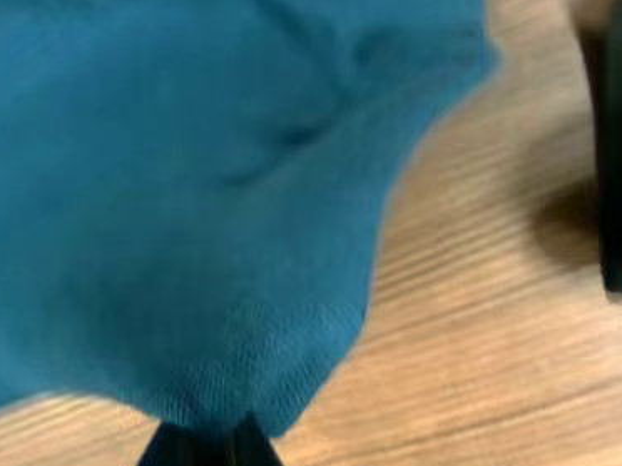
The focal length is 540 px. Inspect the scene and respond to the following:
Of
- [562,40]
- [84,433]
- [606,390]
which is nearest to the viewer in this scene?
[562,40]

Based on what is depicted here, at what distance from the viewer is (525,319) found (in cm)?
20.7

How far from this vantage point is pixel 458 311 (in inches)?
8.20

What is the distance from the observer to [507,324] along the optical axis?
20.8 cm

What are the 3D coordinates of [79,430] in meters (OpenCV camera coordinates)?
(-0.107, 0.092, 0.238)

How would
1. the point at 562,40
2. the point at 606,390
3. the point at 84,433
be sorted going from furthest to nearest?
the point at 84,433, the point at 606,390, the point at 562,40

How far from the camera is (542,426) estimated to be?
0.215 m

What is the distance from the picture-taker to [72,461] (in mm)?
242

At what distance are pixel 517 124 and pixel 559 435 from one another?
0.114 m

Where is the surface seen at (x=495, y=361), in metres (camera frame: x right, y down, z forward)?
(0.066, 0.047, 0.211)

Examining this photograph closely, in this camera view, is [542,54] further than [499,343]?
No

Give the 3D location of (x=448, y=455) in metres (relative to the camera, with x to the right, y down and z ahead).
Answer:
(0.052, 0.086, 0.221)

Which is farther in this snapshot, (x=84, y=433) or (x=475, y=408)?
(x=84, y=433)

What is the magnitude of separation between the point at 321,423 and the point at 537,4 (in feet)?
0.554

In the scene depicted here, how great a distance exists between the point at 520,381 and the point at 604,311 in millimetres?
37

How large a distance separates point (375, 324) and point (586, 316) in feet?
0.231

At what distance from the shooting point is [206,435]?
3.10 inches

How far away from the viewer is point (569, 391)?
211 mm

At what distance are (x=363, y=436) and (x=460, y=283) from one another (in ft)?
0.240

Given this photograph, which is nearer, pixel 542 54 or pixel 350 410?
pixel 542 54

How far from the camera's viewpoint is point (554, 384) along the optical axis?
0.692 feet

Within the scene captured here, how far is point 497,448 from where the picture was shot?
0.219m

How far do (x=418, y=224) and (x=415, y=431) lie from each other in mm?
82
